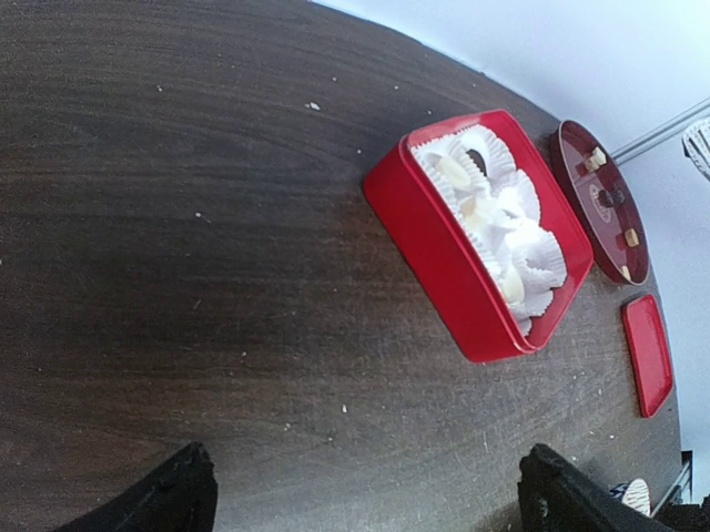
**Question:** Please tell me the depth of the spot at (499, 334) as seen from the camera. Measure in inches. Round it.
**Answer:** 10 inches

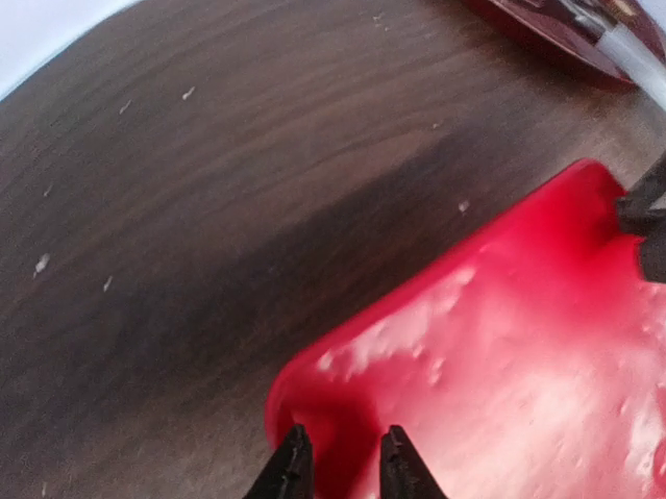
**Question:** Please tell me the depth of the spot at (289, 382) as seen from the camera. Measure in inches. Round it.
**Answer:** 4 inches

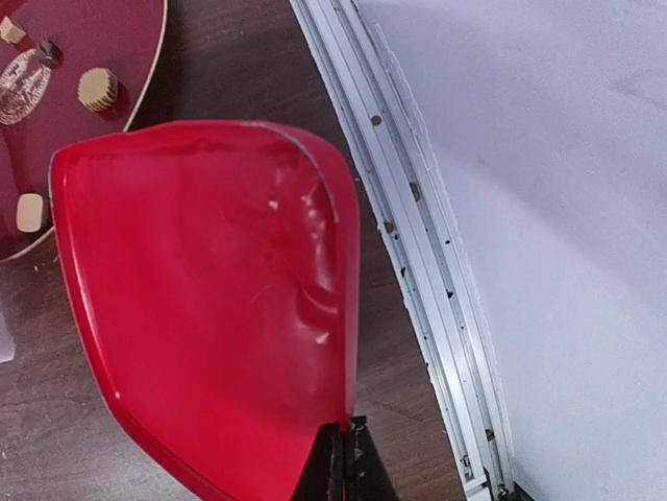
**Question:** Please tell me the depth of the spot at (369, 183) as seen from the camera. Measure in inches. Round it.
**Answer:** 9 inches

